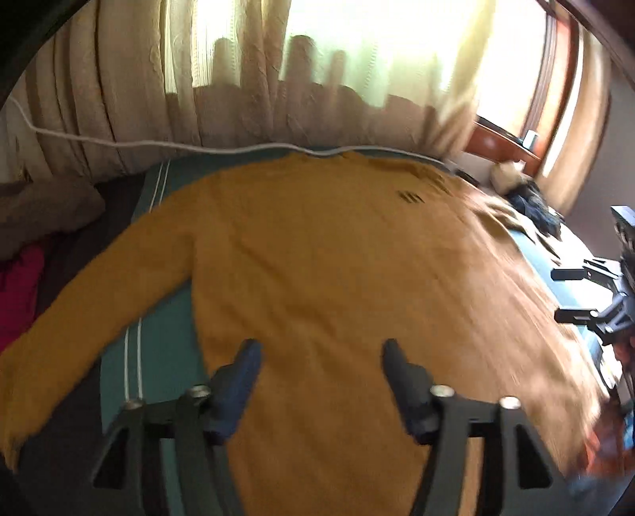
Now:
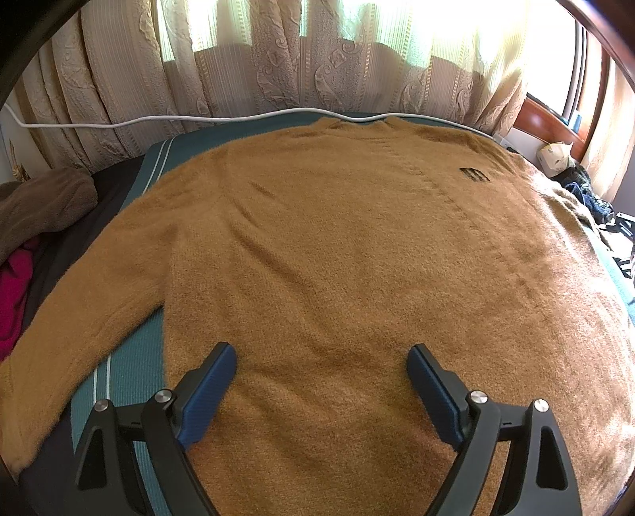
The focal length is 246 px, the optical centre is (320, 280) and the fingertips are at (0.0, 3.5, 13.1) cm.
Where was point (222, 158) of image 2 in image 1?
[217, 184]
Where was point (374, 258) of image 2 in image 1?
[339, 264]
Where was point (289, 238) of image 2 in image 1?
[276, 249]
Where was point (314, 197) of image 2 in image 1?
[292, 217]
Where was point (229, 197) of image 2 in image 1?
[227, 216]
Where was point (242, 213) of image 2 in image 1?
[239, 228]
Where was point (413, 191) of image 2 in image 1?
[363, 212]
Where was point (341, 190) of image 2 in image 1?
[311, 211]
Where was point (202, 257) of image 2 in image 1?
[213, 261]
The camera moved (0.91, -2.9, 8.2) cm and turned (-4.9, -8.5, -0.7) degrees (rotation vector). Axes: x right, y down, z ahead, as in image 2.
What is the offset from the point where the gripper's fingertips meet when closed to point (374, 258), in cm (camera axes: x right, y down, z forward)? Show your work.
Same point in image 1: (339, 264)
Lens distortion: too large to triangulate
Depth ~ 15.2 cm
Right of the camera = (x - centre x) * depth / focal length = (374 - 320) * 15.2 / 246 = 3.3 cm
Down from the camera = (y - centre y) * depth / focal length = (258 - 280) * 15.2 / 246 = -1.4 cm
Offset = (right, down, depth) - fingertips = (3.3, -1.4, 15.2) - (0.0, 3.5, 13.1) = (3.3, -4.9, 2.1) cm
Between the fingers? no
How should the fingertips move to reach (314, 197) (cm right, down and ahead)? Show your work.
Same point in image 1: (292, 217)
Lens distortion: too large to triangulate
Depth ~ 19.0 cm
Right of the camera ~ -0.4 cm
Down from the camera ~ -6.6 cm
Offset = (right, down, depth) - fingertips = (-0.4, -6.6, 19.0) - (0.0, 3.5, 13.1) = (-0.4, -10.1, 5.9) cm
Between the fingers? no
